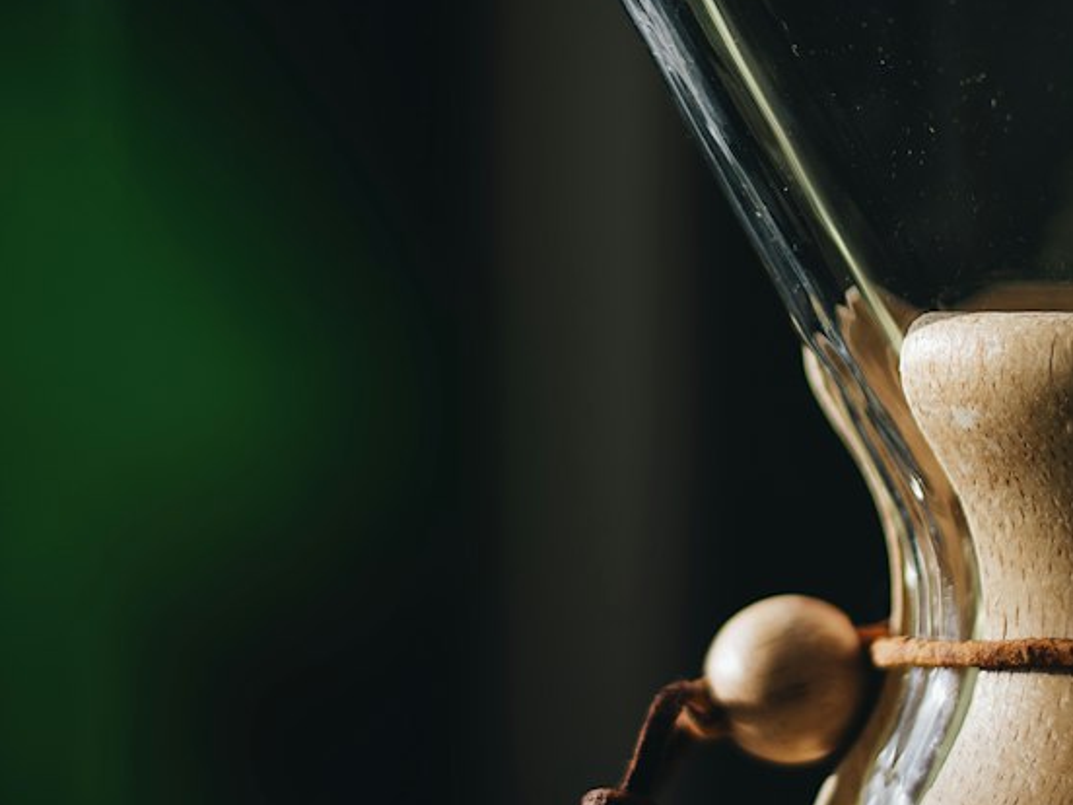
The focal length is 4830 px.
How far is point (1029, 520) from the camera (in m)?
0.52
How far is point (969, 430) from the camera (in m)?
0.52
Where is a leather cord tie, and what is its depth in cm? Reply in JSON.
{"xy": [842, 693], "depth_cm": 55.5}
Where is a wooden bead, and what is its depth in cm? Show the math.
Pixel: (788, 677)
Edge pixels: (780, 597), (797, 763)
Span in pixels = √((797 - 780)² + (763 - 597)²) = 167 px
Physical span ≈ 1.9 cm
Depth = focal length × physical span / span in pixels = 4830 × 1.9 / 167 = 55.0 cm
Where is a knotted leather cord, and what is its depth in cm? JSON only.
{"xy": [702, 720], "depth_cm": 56.3}
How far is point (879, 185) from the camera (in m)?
0.53
